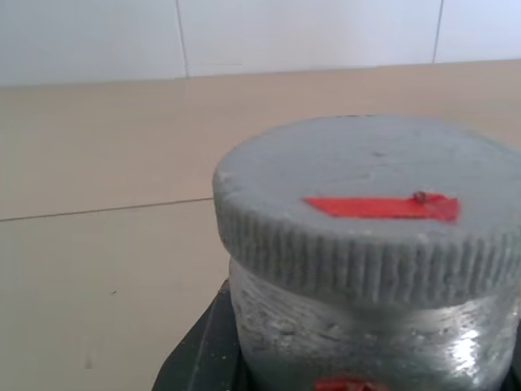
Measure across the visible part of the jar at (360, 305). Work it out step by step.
Real size ≈ 4.2 cm
Edge pixels: (234, 305), (517, 305)
Size in pixels = 517 - 234 = 283 px
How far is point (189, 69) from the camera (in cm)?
55.2
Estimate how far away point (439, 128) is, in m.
0.07
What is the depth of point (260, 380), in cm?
6.3
